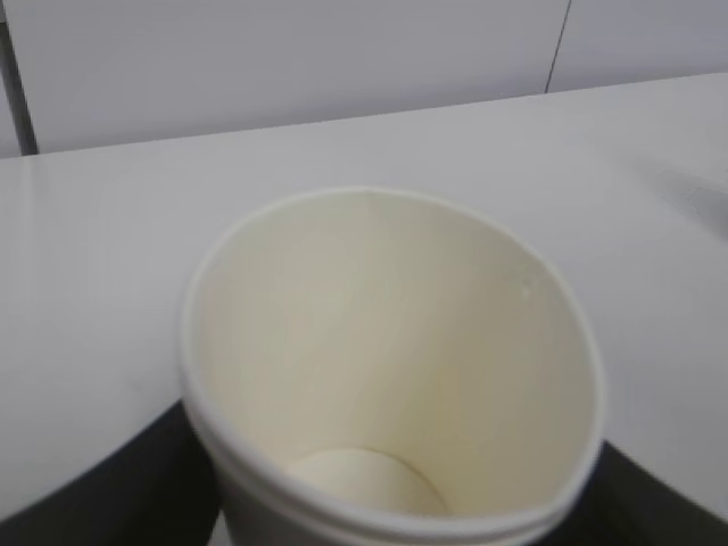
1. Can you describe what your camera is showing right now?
I see a cream-coloured, empty cup up close between dark gripper fingers, with a plain pale surface behind it.
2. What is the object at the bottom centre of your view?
It is a cream-coloured cup.
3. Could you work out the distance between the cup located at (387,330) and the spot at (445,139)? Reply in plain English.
~25.6cm
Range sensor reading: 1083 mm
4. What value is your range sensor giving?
1083 mm
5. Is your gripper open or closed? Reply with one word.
Open
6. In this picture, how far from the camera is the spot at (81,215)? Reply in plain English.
It's roughly 25.3cm from the lens.
